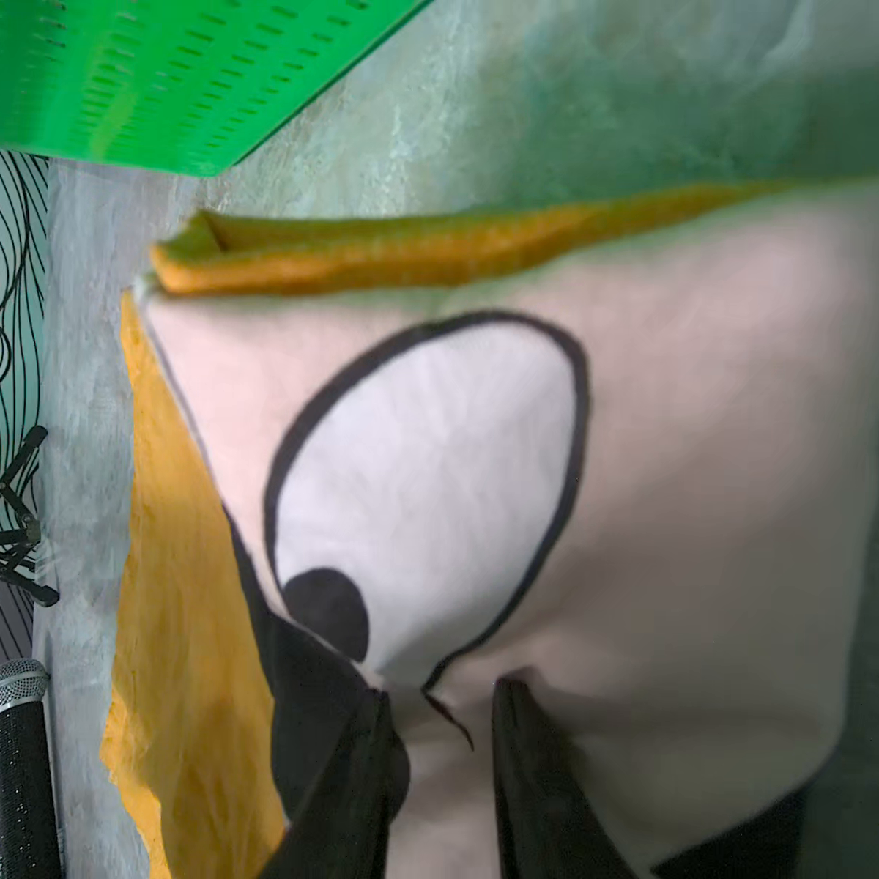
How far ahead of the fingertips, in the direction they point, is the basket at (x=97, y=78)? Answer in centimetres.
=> 9.7 cm
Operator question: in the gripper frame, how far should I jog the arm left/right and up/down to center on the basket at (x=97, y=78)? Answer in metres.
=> Left: 0.090 m and up: 0.109 m
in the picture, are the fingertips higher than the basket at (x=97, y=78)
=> No
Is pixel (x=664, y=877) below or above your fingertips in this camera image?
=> Below
